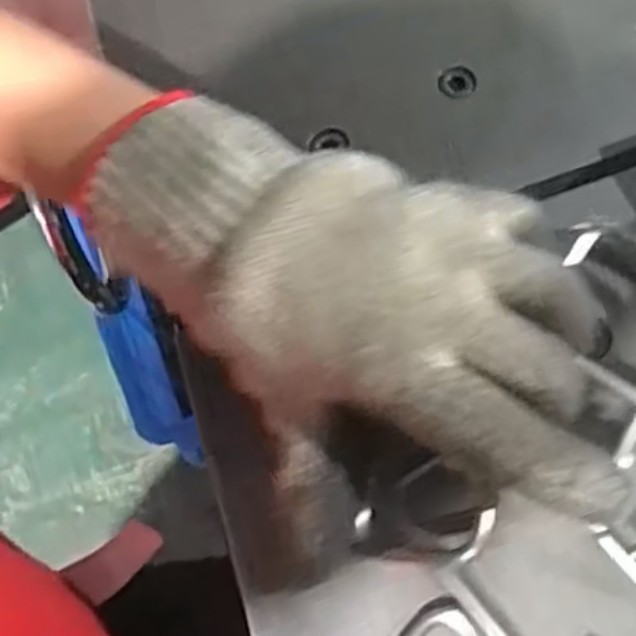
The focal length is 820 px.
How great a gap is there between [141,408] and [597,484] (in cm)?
63.2

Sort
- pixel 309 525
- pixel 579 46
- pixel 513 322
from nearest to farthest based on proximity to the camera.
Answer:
pixel 513 322 → pixel 309 525 → pixel 579 46

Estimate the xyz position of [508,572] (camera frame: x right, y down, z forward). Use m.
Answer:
(0.063, 0.082, 0.274)

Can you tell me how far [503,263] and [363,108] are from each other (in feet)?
0.411

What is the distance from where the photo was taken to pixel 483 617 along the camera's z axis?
0.885ft

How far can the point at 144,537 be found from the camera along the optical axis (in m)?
0.602

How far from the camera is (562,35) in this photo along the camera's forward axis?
1.145ft

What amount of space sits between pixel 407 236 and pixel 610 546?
123 millimetres

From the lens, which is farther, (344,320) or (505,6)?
(505,6)

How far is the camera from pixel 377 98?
13.81 inches

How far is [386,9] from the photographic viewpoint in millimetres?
360

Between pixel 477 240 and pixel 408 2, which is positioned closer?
pixel 477 240

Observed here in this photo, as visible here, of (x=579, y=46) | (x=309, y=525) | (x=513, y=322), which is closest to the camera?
(x=513, y=322)

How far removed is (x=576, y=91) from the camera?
340 millimetres

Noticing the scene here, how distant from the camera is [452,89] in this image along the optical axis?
352mm

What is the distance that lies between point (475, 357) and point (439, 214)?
1.97 inches

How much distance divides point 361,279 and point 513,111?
14.3 centimetres

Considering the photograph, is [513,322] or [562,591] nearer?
[513,322]

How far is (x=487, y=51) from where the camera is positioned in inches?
13.89

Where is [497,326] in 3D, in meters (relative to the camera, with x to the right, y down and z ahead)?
(0.055, 0.002, 0.245)

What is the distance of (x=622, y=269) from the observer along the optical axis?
307 mm

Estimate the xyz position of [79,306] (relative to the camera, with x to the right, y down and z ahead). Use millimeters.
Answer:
(-350, -23, 1278)

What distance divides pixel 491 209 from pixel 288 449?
10.3 cm
